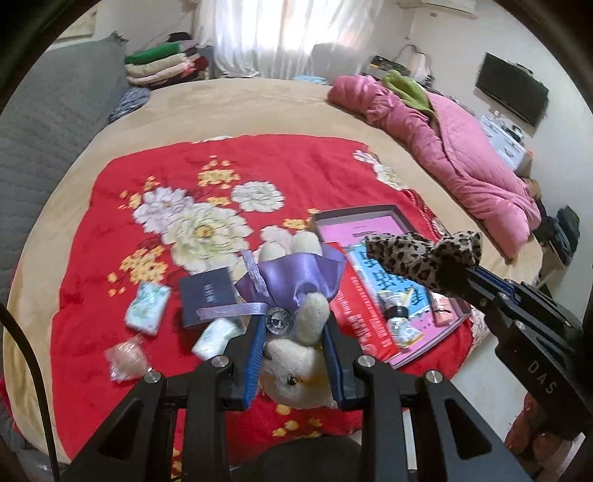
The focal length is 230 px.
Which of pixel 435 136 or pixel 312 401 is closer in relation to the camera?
pixel 312 401

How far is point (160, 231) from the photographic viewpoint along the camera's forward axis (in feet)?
1.284

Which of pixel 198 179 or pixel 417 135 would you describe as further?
pixel 417 135

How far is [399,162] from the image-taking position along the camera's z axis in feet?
2.375

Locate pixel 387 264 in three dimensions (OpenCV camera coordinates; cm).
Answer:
(6.5, 0.4, 15.1)

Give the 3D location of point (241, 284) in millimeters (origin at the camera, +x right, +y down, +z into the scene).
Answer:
(-30, 15, 125)

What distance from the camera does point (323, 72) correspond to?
7.137 ft

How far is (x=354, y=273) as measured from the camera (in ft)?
0.954

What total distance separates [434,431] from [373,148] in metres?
0.879

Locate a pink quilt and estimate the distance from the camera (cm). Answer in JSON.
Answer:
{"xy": [455, 147], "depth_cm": 66.9}

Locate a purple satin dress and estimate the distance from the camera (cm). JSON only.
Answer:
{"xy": [293, 277], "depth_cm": 11.2}

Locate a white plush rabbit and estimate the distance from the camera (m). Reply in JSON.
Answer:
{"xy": [296, 367], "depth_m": 0.100}

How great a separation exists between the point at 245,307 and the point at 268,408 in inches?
8.41

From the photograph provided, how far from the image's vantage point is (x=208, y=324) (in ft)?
0.809

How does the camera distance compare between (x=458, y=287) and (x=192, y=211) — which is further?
(x=192, y=211)

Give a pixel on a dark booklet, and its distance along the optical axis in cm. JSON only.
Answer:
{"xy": [207, 297], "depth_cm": 26.6}

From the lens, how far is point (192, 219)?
411mm

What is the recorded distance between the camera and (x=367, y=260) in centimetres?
41.0

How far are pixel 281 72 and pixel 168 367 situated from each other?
293.4 cm

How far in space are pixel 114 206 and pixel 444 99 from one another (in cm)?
146.2

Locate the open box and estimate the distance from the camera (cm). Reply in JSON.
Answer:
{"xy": [355, 215], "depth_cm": 46.4}

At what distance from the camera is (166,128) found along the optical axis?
0.652 metres

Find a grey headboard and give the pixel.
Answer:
(45, 123)
